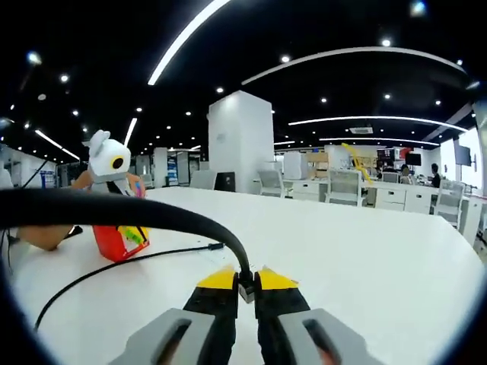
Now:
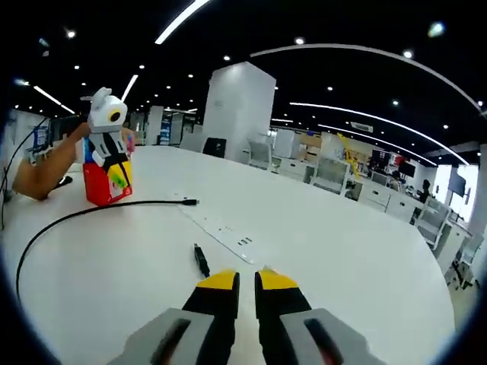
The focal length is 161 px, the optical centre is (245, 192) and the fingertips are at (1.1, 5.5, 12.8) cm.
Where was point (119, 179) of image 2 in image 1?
[132, 234]
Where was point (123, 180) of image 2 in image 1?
[137, 235]
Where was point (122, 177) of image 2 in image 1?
[136, 232]
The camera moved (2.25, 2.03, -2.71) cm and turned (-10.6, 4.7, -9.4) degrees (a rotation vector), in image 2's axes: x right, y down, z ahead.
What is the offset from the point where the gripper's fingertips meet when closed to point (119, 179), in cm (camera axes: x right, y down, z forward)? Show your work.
Same point in image 1: (132, 234)
Lens distortion: too large to triangulate
Depth ~ 22.0 cm
Right of the camera ~ -22.4 cm
Down from the camera ~ -2.4 cm
From the fingertips = (right, down, depth) - fingertips = (-22.4, -2.4, 22.0) - (1.1, 5.5, 12.8) = (-23.5, -7.9, 9.2) cm
Would closing now pinch that exact spot? no
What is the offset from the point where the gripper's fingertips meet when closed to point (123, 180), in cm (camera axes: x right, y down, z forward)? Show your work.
Same point in image 1: (137, 235)
Lens distortion: too large to triangulate
Depth ~ 22.6 cm
Right of the camera ~ -21.7 cm
Down from the camera ~ -2.2 cm
From the fingertips = (right, down, depth) - fingertips = (-21.7, -2.2, 22.6) - (1.1, 5.5, 12.8) = (-22.8, -7.7, 9.8) cm
Would closing now pinch that exact spot? no
